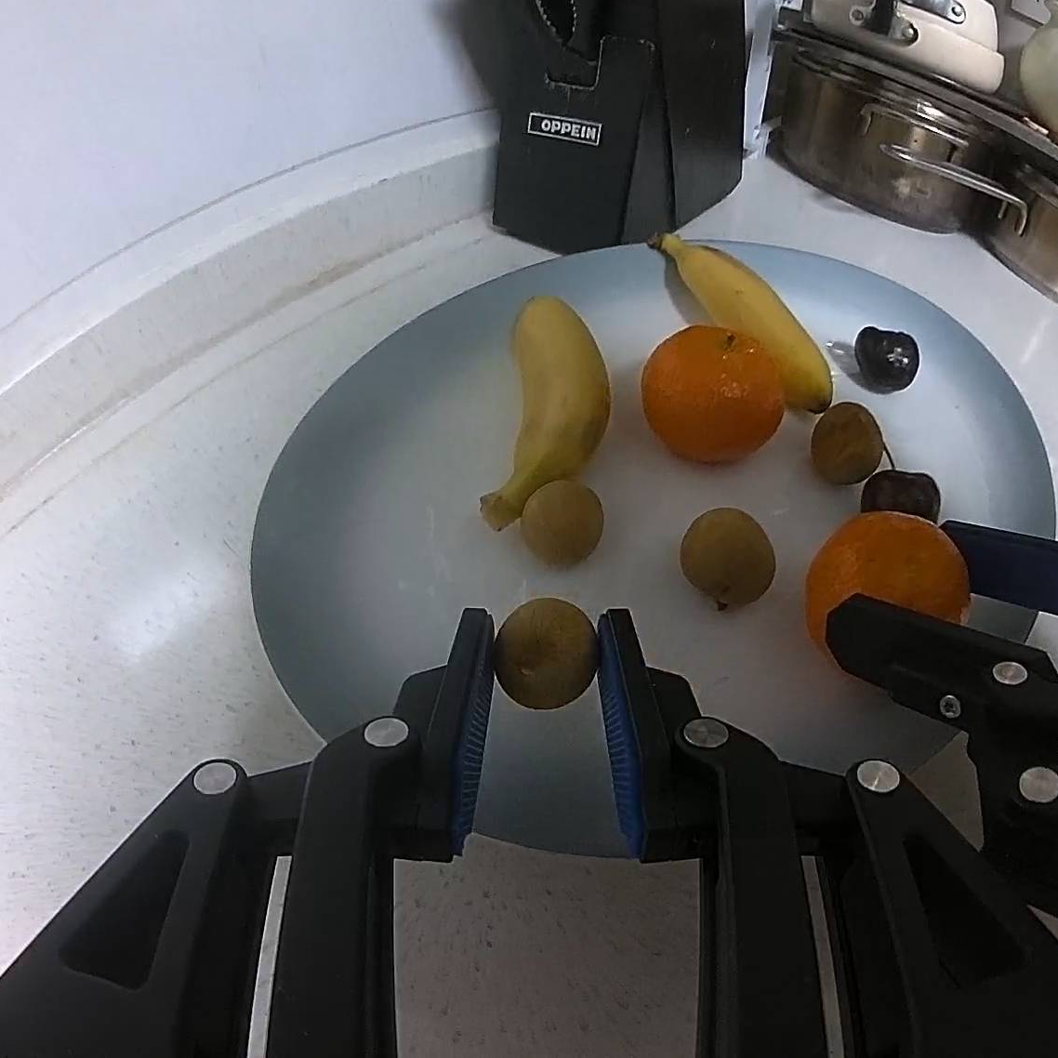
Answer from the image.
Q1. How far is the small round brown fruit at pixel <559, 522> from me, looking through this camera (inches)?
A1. 6.0 in

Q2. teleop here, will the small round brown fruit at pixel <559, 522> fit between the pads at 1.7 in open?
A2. Yes

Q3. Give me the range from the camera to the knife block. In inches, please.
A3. 9.1 in

